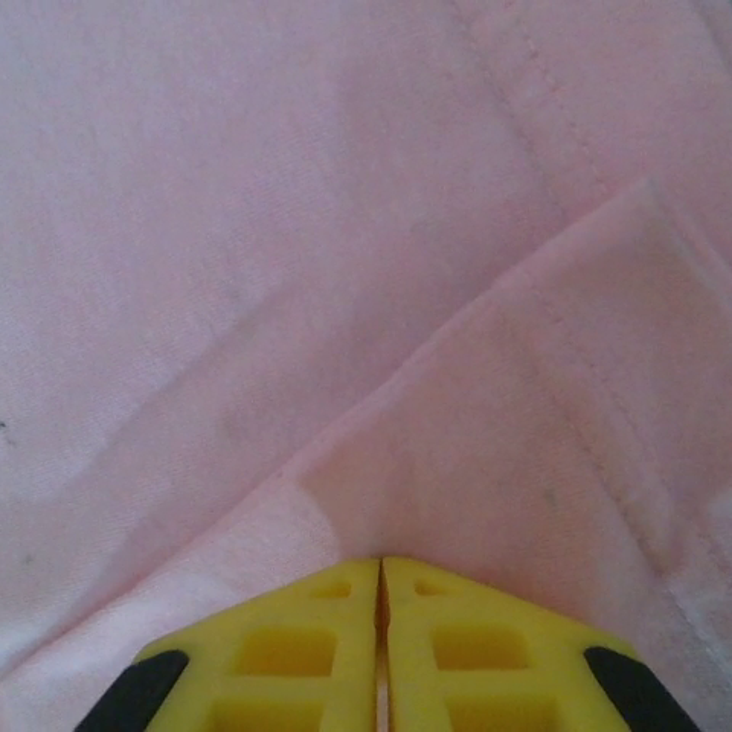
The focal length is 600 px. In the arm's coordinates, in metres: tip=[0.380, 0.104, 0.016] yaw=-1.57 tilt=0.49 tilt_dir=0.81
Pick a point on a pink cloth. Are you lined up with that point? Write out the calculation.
Pink cloth: pixel (186, 221)
Where the gripper would land: (386, 585)
Gap right in the picture ≈ -0.034 m
Gap up in the picture ≈ 0.057 m
Picture right, in the arm's axes = (cos(yaw), sin(yaw)) = (cos(-1.57), sin(-1.57)) = (0.001, -1.000)
Picture up, in the arm's axes = (-sin(yaw), cos(yaw)) = (1.000, 0.001)
Move = gap right × picture right + gap up × picture up = -0.034 × (0.001, -1.000) + 0.057 × (1.000, 0.001) = (0.057, 0.034) m
Target = tip + move = (0.380, 0.104) + (0.057, 0.034) = (0.437, 0.138) m
Distance to move = √(0.057² + 0.034²) = 0.066 m
Lined up (within 0.02 m)? 0.066 ≥ 0.02, so no
